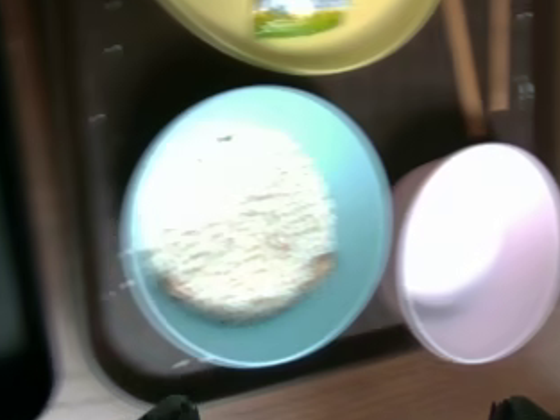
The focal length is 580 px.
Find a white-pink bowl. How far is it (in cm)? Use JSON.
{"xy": [478, 260], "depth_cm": 36.0}
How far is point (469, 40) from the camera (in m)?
0.348
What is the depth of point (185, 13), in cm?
25.4
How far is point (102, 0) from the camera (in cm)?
24.7
